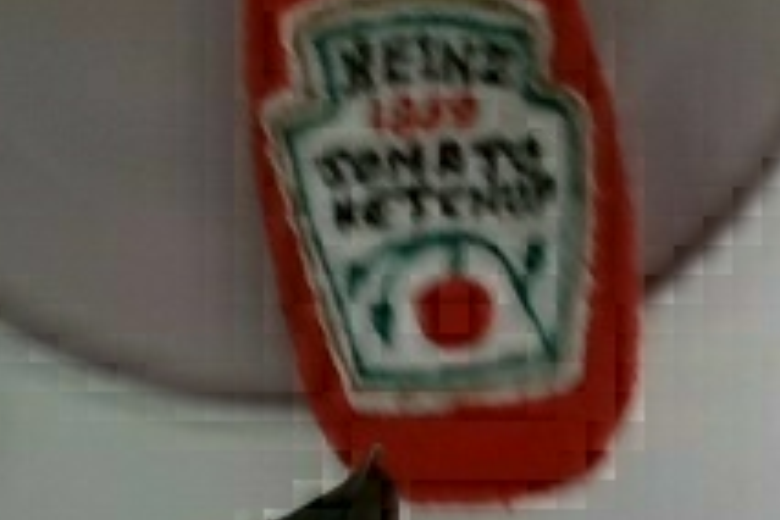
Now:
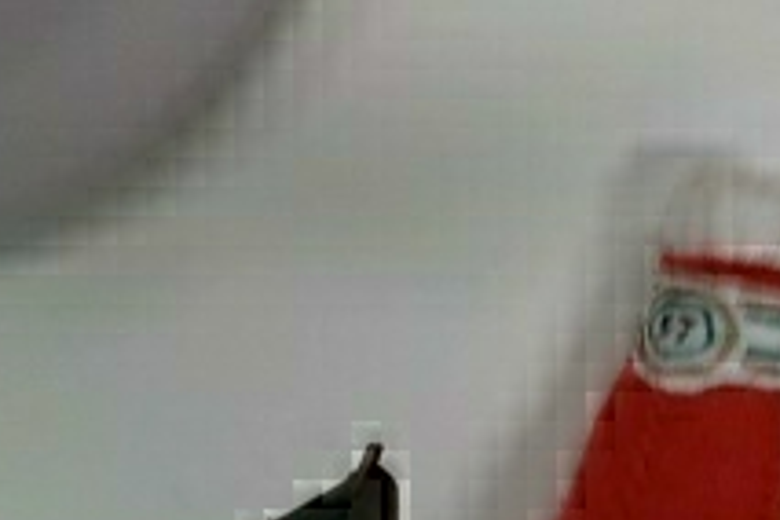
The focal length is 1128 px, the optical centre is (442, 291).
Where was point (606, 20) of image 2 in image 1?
out of view
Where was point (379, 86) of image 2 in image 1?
out of view
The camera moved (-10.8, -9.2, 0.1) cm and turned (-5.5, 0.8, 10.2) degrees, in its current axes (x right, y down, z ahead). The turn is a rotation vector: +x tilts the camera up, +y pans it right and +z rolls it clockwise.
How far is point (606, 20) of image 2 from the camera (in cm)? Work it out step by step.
Same point in image 1: out of view, so can't triangulate
Estimated depth ≈ 24.8 cm
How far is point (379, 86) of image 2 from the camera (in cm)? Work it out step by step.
Same point in image 1: out of view, so can't triangulate
Estimated depth ≈ 24.8 cm
